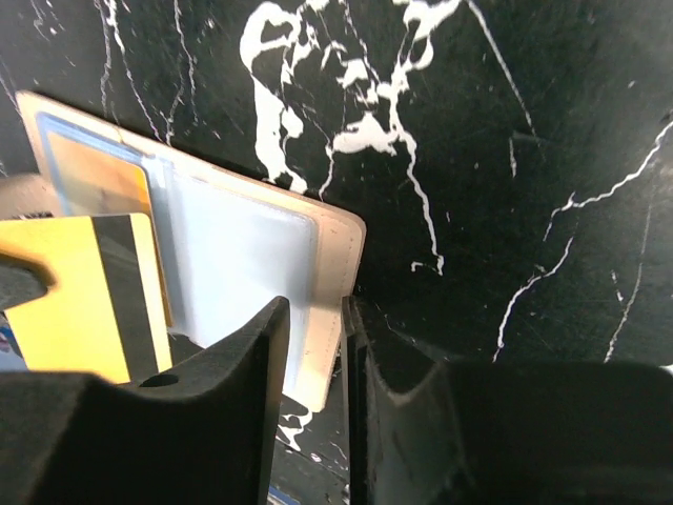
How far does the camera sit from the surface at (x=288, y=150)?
12.9 centimetres
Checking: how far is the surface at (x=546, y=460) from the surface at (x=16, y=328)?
18.1 centimetres
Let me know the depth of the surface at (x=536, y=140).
9.7 centimetres
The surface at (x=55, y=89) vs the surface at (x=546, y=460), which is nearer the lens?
the surface at (x=546, y=460)
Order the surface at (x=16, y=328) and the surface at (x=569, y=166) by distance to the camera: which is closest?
the surface at (x=569, y=166)
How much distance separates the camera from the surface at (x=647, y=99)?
8.4 centimetres
